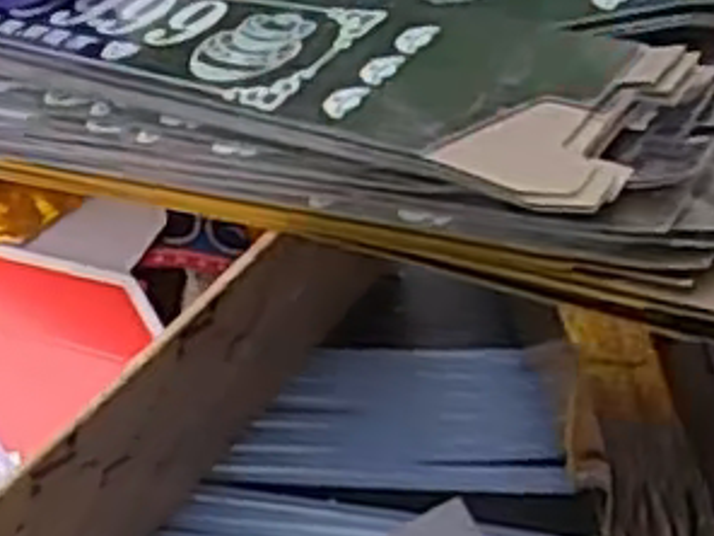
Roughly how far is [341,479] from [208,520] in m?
0.039

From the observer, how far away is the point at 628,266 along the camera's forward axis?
227 millimetres

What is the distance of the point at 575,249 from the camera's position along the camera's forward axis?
0.231m

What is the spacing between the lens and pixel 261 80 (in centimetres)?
26.8

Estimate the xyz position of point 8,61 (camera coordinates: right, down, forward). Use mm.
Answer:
(-82, -49, 312)

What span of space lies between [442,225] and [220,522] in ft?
0.487

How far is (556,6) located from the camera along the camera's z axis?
262 mm

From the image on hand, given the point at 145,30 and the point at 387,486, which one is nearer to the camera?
the point at 145,30

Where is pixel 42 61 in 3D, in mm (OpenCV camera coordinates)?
(-72, -47, 305)

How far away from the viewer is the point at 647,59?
241 millimetres

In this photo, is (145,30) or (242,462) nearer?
(145,30)

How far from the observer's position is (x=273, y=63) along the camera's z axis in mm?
272

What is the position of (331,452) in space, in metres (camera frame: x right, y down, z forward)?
(-0.007, 0.051, 0.383)

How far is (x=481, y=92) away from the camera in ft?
0.800

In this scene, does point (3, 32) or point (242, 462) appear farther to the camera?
point (242, 462)

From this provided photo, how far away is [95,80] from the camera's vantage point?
29.2 centimetres

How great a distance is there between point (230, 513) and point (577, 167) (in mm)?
178

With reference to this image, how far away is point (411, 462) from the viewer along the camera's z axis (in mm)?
382

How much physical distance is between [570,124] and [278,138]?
57 mm

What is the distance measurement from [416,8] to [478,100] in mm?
39

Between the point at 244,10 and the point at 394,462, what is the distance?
5.71 inches
